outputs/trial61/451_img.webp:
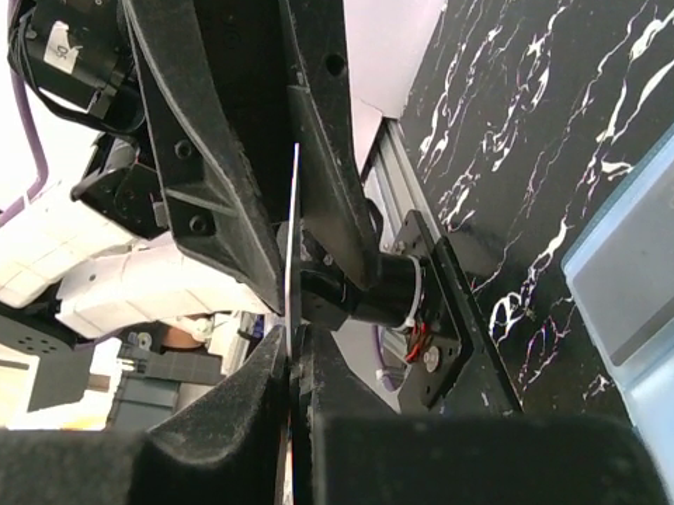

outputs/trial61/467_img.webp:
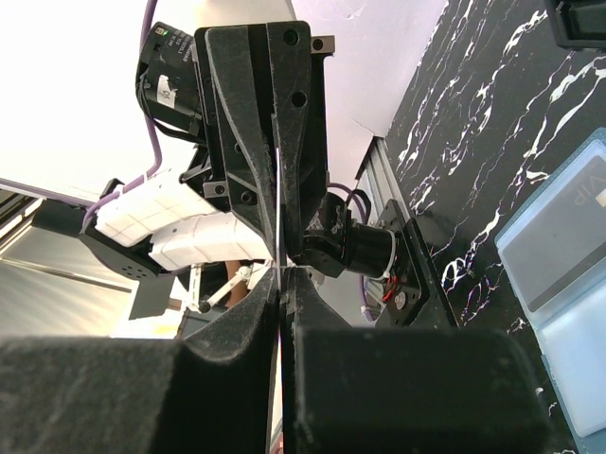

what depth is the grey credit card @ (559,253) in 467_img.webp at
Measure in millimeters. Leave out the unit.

218

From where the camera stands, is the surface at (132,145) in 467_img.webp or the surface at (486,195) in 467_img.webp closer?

surface at (486,195) in 467_img.webp

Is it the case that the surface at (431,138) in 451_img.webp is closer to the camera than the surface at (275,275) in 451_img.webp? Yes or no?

no

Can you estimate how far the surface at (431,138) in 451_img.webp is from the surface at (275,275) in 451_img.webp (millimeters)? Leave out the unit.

418

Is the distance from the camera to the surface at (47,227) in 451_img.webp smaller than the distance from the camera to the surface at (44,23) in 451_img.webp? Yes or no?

no

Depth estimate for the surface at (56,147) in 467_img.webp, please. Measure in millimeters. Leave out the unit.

706

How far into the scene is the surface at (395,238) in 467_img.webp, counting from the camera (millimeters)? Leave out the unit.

456

